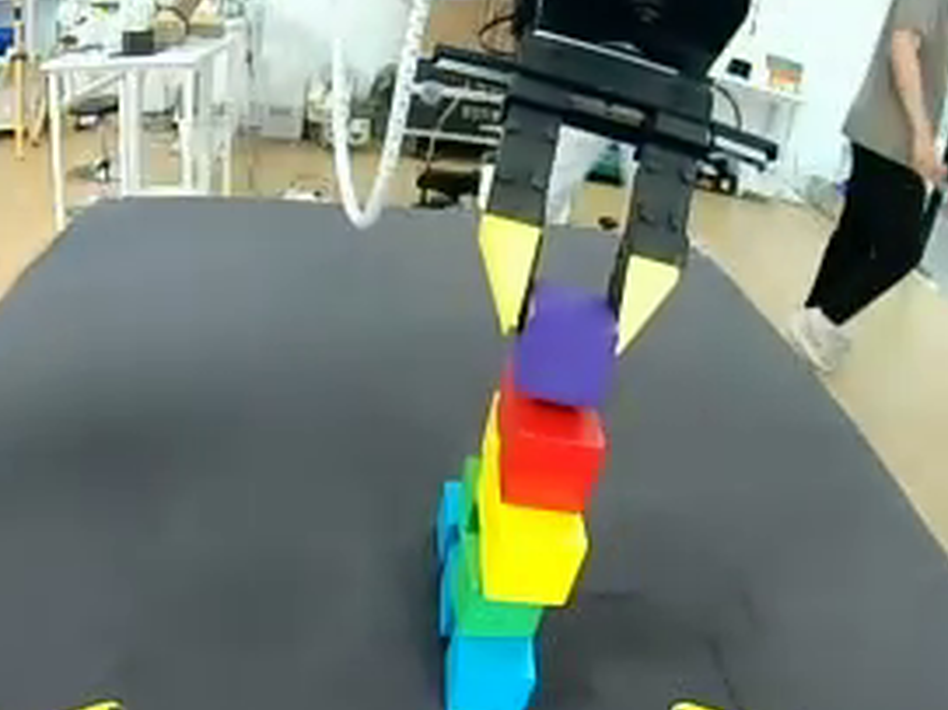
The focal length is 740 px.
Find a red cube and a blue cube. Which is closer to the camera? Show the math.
Red cube: at (554, 445), depth ≈ 23.9 cm
Blue cube: at (491, 673), depth ≈ 27.5 cm
Depths: 23.9 < 27.5
Closer: red cube
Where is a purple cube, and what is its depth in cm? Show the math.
Location: (568, 341)
Edge pixels: (555, 399), (577, 293)
Span in the image = √((577 - 555)² + (399 - 293)²) = 108 px
Real span ≈ 3.7 cm
Distance from the camera = focal length × real span / span in the image = 740 × 3.7 / 108 = 25.4 cm
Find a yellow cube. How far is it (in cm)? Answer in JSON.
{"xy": [529, 550], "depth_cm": 24.8}
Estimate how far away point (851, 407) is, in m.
2.191
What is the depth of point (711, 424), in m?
0.488
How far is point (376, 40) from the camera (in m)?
3.635
